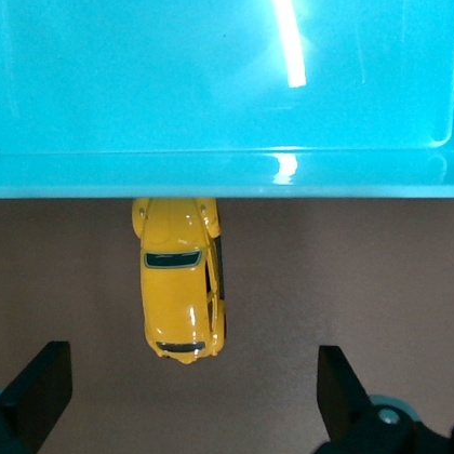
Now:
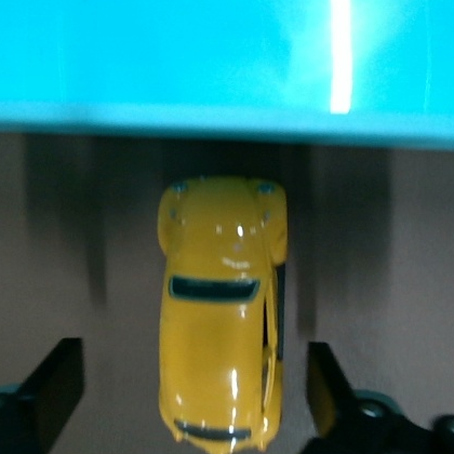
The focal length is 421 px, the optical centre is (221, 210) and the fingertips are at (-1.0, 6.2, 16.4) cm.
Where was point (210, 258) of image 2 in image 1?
[168, 239]
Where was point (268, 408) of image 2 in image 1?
[215, 329]
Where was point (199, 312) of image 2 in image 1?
[165, 274]
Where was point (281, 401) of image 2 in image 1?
[225, 325]
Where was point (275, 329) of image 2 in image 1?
[215, 279]
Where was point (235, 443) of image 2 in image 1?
[197, 352]
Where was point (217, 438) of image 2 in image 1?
[185, 350]
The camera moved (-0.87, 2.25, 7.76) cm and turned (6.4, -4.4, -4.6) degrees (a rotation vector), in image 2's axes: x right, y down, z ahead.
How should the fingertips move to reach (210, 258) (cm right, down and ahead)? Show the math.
Match in image 1: (168, 239)
Lens distortion: small
Corrected for the turn = (168, 239) rotated by (-6.4, 4.4, 4.6) degrees = (196, 283)
Disparity in y = 283 − 258 = 25 px
Pixels from centre = 283 − 210 = 73 px
Depth = (focal length × move down − pixels from centre × move ahead) ÷ disparity = (421 × 2.25 − 73 × 7.76) ÷ 25 = (947.25 − 566.48) ÷ 25 = 380.77 ÷ 25 = 15.2 cm
Right of the camera = (x − centre x) × depth ÷ focal length = (210 − 221) × 15.2 ÷ 421 = -0.4 cm
Down from the camera = (y − centre y) × depth ÷ focal length = (258 − 210) × 15.2 ÷ 421 = 1.7 cm
Offset = (right, down, depth) − fingertips = (-0.4, 1.7, 15.2) − (-1.0, 6.2, 16.4) = (0.6, -4.5, -1.2) cm
Between the fingers? no
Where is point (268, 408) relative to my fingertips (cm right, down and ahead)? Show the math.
Match in image 1: (215, 329)
Lens distortion: small
Corrected for the turn = (215, 329) rotated by (-6.4, 4.4, 4.6) degrees = (236, 382)
Disparity in x = 236 − 268 = -32 px
Pixels from centre = 236 − 221 = 15 px
Depth = (focal length × move right − pixels from centre × move ahead) ÷ disparity = (421 × (-0.87) − 15 × 7.76) ÷ (-32) = (-366.27 − 116.4) ÷ (-32) = -482.67 ÷ (-32) = 15.1 cm
Right of the camera = (x − centre x) × depth ÷ focal length = (268 − 221) × 15.1 ÷ 421 = 1.7 cm
Down from the camera = (y − centre y) × depth ÷ focal length = (408 − 210) × 15.1 ÷ 421 = 7.1 cm
Offset = (right, down, depth) − fingertips = (1.7, 7.1, 15.1) − (-1.0, 6.2, 16.4) = (2.7, 0.9, -1.3) cm
Between the fingers? maybe
